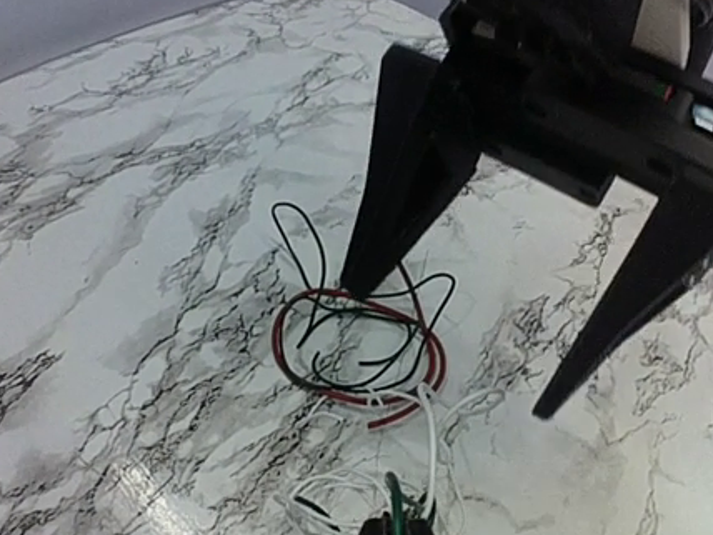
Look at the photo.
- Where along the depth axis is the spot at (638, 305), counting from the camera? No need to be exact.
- Approx. 129 millimeters.
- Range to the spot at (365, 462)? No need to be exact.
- Approx. 273 millimeters.
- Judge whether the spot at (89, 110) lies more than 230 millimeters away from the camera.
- Yes.
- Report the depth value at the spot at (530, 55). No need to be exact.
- Approx. 149 millimeters.
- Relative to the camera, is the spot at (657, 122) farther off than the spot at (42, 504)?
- No.
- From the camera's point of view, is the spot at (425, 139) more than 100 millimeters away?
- Yes.
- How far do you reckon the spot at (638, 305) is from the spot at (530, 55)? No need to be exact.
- Approx. 77 millimeters.
